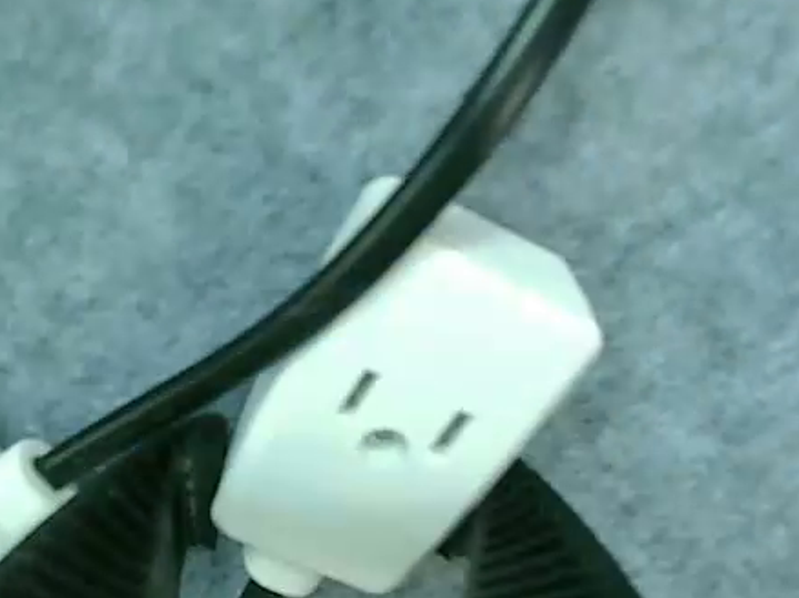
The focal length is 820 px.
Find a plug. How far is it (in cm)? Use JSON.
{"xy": [380, 431], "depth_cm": 11.2}
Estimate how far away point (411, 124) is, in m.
0.123
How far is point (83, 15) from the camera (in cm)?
12.1
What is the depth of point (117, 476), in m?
0.109
